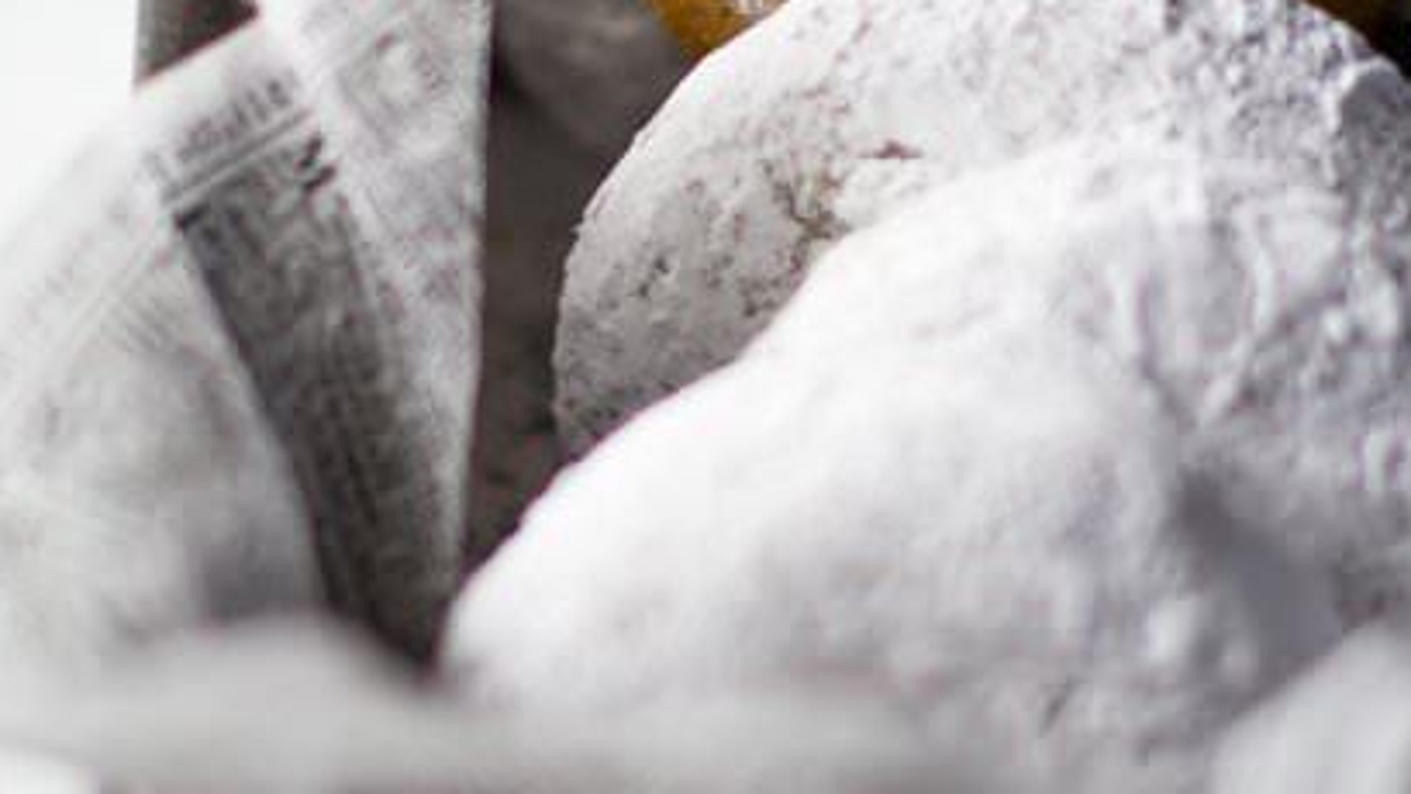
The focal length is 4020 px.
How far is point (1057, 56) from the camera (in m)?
0.335
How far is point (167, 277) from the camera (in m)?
0.313
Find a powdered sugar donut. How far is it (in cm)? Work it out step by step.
Pixel: (957, 108)
Edges: (584, 219), (1364, 46)
Span in the image = sqrt((1364 - 584)**2 + (219 - 46)**2) = 799 px
Physical span ~ 6.7 cm
Depth = focal length * physical span / span in the image = 4020 * 6.7 / 799 = 33.7 cm
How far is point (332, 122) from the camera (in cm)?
32.7
